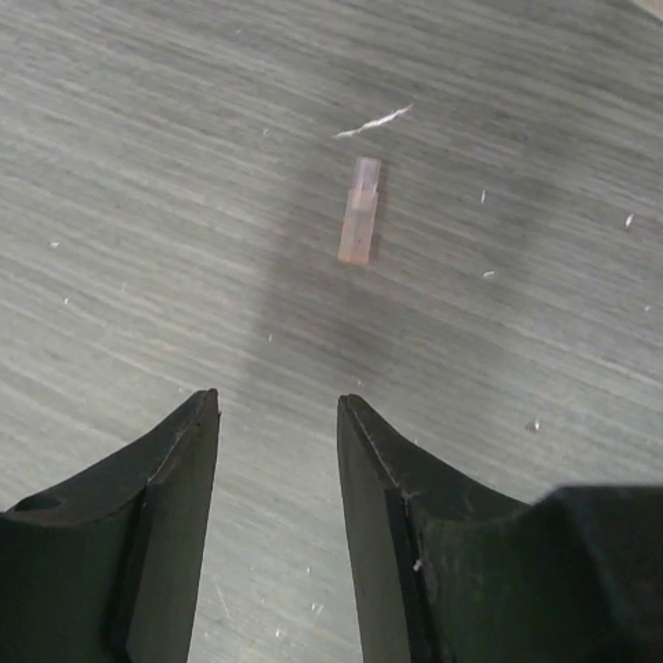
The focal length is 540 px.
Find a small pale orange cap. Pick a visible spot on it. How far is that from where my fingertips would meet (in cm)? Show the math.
Where the fingertips would meet: pixel (276, 403), depth ≈ 14.9 cm
Small pale orange cap: pixel (359, 213), depth ≈ 17.8 cm
Ahead = object depth - fingertip depth = 17.8 - 14.9 = 2.9 cm
Right of the fingertips ≈ 2.7 cm
Down from the fingertips ≈ -5.9 cm
Total distance = √(ahead² + right² + down²) = √(2.9² + 2.7² + (-5.9)²) = 7.1 cm
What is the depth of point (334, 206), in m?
0.18
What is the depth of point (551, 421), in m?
0.18
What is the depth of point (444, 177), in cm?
17.2
